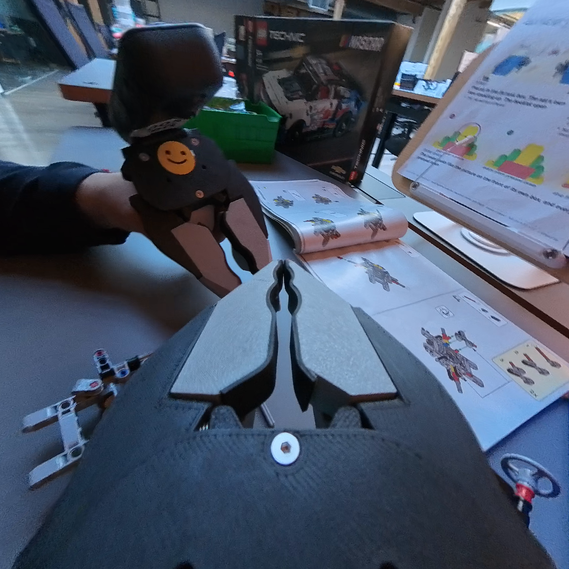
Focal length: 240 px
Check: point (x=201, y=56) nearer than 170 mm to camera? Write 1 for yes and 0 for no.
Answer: 1
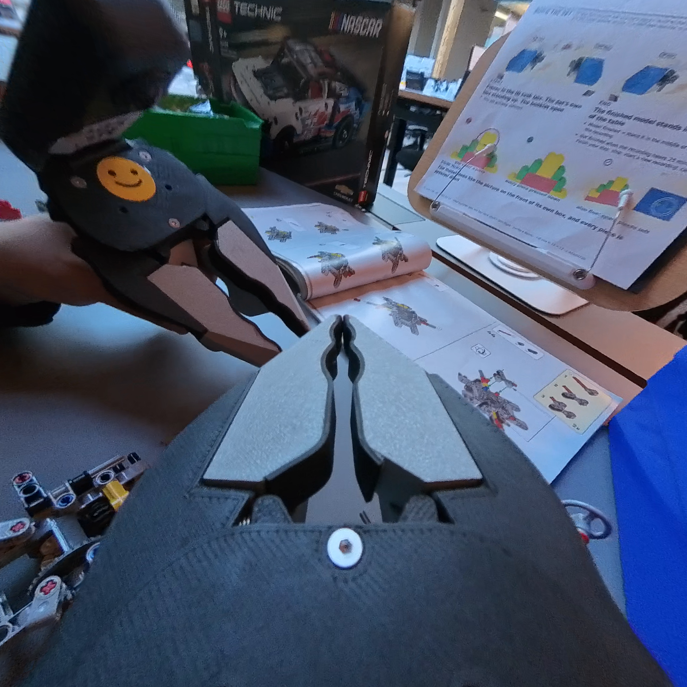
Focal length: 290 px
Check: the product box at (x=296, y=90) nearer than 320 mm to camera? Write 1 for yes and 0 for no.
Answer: 0
